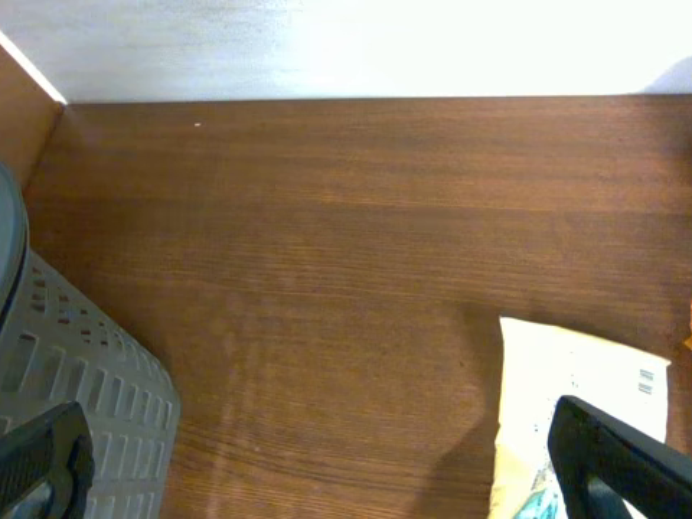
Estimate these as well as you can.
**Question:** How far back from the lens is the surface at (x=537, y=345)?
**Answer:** 372 millimeters

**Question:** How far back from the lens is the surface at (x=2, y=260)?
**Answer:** 178 millimeters

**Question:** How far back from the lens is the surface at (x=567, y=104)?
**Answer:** 523 millimeters

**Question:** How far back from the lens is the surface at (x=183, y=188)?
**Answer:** 549 millimeters

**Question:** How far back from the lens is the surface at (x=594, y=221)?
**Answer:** 459 millimeters

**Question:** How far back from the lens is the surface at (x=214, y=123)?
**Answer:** 587 millimeters

